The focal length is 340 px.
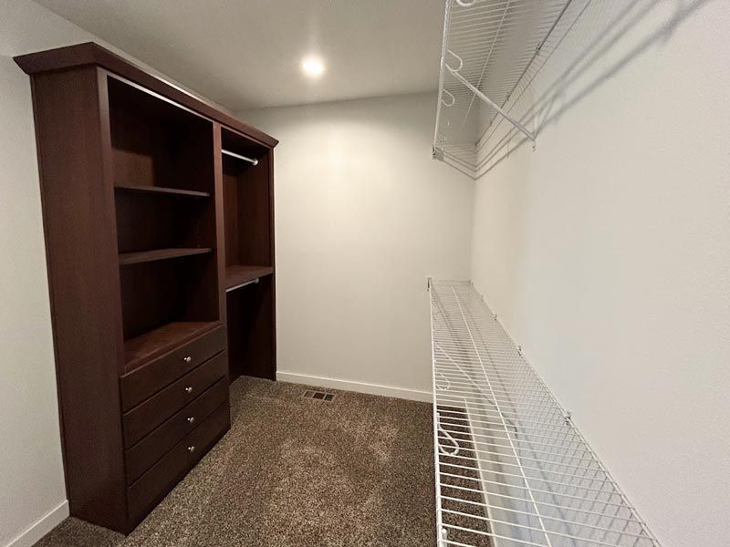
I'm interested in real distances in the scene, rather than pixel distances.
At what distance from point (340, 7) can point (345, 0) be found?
0.19 feet

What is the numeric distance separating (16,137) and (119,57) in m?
0.56

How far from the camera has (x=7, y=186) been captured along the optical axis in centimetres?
142

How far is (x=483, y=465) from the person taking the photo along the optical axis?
71.9 inches

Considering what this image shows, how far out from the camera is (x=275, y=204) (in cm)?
301

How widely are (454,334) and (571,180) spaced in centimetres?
102

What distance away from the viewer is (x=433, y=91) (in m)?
2.55

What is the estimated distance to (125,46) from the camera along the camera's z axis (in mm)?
1930

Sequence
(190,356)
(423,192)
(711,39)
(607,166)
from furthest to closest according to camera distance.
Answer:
(423,192), (190,356), (607,166), (711,39)

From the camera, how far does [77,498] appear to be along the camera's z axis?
1677mm

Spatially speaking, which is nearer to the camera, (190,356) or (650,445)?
(650,445)

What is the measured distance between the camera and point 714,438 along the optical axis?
412 millimetres

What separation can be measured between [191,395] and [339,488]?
1.02m

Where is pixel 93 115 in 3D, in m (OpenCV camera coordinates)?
(-1.13, -0.66, 1.40)

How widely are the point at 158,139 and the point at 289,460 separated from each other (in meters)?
2.20

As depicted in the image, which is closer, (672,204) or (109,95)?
(672,204)

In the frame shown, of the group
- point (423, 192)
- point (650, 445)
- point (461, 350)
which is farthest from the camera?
point (423, 192)

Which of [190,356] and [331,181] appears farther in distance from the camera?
[331,181]

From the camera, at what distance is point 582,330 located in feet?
2.53

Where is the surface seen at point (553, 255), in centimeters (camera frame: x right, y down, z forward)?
(54, -5, 96)

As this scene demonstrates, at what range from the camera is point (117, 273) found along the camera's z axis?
59.0 inches

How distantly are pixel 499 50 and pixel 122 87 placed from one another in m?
1.80

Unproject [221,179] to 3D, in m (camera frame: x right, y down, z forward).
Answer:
(-0.92, -0.61, 2.16)
